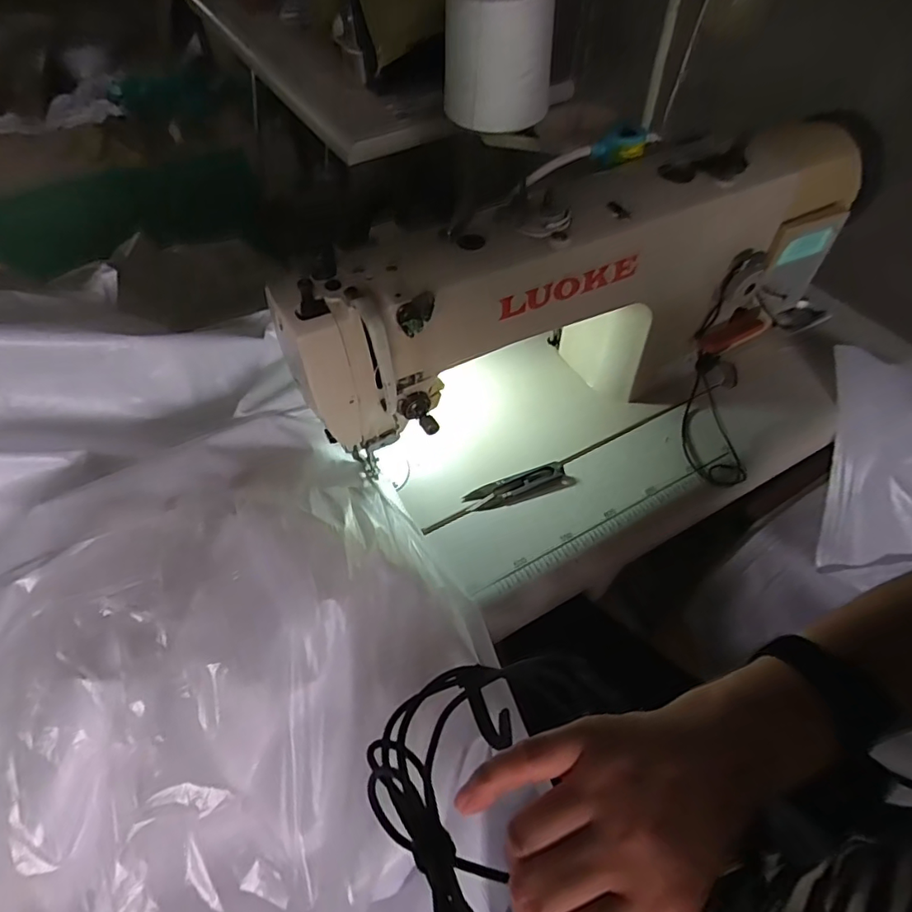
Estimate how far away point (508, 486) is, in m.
0.526
